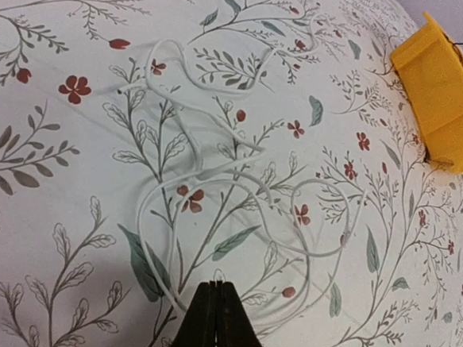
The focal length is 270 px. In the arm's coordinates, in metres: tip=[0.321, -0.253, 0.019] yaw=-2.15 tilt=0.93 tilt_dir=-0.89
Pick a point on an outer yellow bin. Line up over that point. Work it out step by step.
Outer yellow bin: pixel (437, 83)
Where the gripper would land: (201, 289)
Offset right in the picture ≈ 0.244 m
Offset up in the picture ≈ 0.166 m
Picture right, in the arm's axes = (cos(yaw), sin(yaw)) = (cos(-2.15), sin(-2.15)) = (-0.547, -0.837)
Picture up, in the arm's axes = (-sin(yaw), cos(yaw)) = (0.837, -0.547)
Move = offset right * picture right + offset up * picture up = 0.244 * (-0.547, -0.837) + 0.166 * (0.837, -0.547) = (0.005, -0.295) m
Target = tip + move = (0.321, -0.253) + (0.005, -0.295) = (0.326, -0.548) m
Length of the move = sqrt(0.005^2 + (-0.295)^2) = 0.295 m
Lined up before the move (within 0.02 m)? 0.295 >= 0.02, so no
